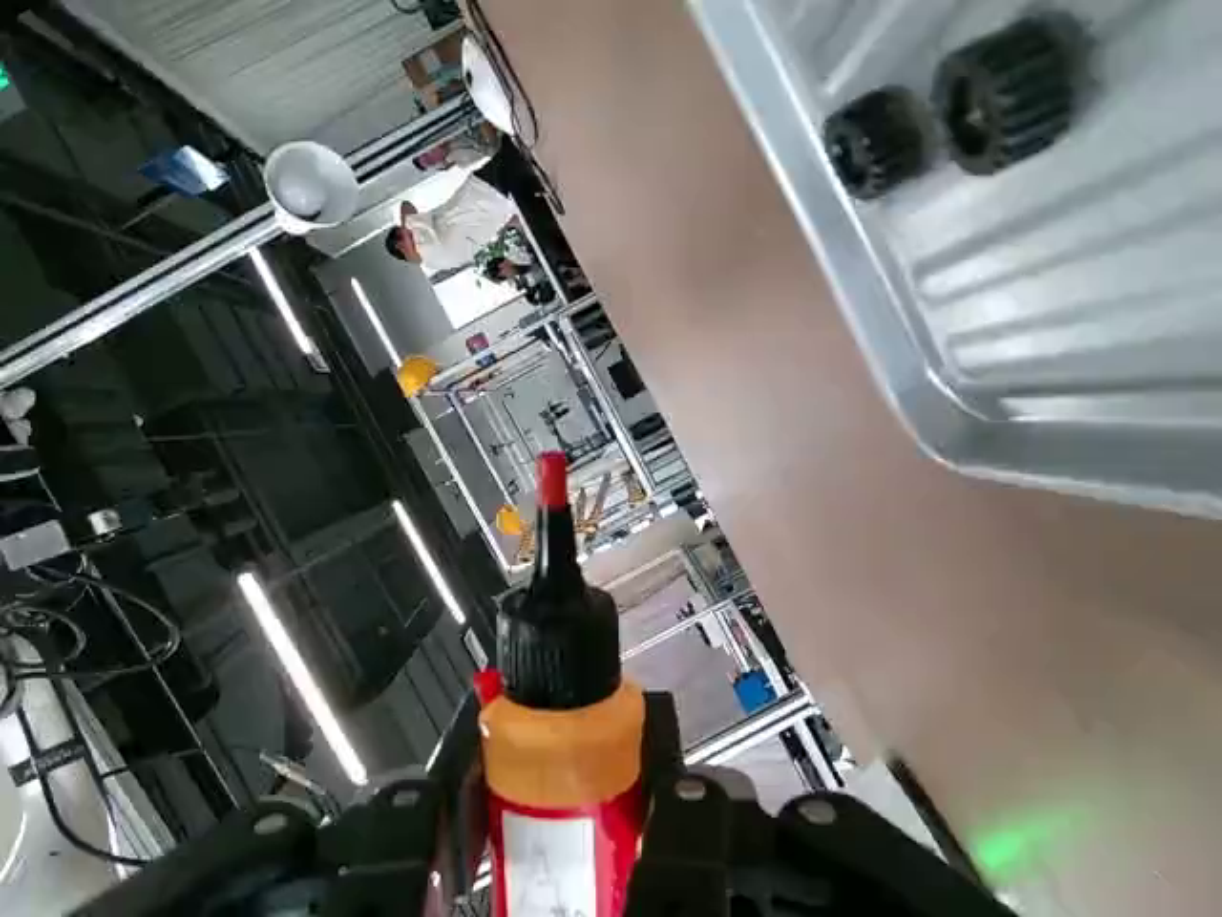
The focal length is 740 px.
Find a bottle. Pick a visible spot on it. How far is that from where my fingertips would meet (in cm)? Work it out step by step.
Where the fingertips would meet: pixel (573, 721), depth ≈ 15.6 cm
Bottle: pixel (562, 717), depth ≈ 12.5 cm
Forward = object depth - fingertip depth = 12.5 - 15.6 = -3.1 cm
Right of the fingertips ≈ 0.0 cm
Down from the fingertips ≈ -1.1 cm
Straight-line distance = √(forward² + right² + down²) = √((-3.1)² + 0.0² + (-1.1)²) = 3.3 cm
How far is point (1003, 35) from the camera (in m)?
0.120
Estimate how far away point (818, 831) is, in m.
0.097
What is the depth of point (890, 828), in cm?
9.8
